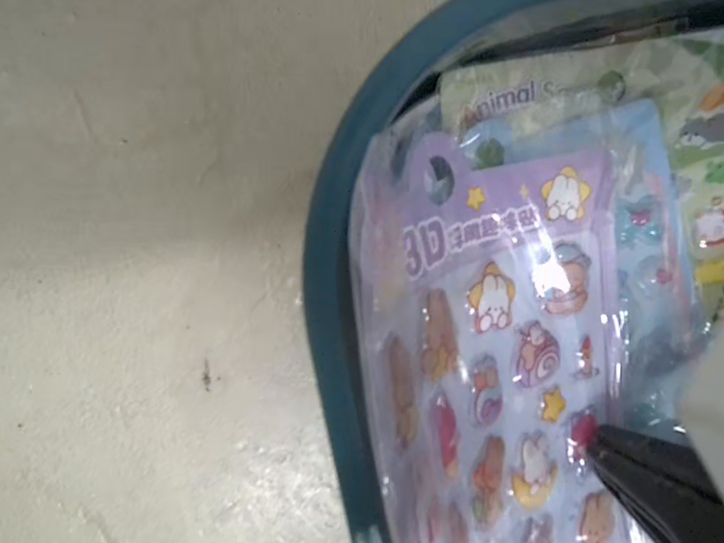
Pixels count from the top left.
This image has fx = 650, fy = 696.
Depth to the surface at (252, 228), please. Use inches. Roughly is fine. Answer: Approx. 7 inches.
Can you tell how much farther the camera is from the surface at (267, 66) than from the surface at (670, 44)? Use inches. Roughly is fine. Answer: Approx. 1 inch.
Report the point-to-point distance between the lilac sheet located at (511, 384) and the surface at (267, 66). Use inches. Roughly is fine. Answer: Approx. 4 inches.
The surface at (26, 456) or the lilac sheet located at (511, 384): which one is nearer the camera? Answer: The lilac sheet located at (511, 384).
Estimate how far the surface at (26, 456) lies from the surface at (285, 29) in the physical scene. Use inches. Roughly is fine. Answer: Approx. 5 inches.
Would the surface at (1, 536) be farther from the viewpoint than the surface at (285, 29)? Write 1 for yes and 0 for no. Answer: 1
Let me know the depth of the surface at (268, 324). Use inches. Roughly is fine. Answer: Approx. 7 inches.
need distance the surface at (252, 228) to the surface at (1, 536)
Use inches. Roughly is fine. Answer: Approx. 4 inches.
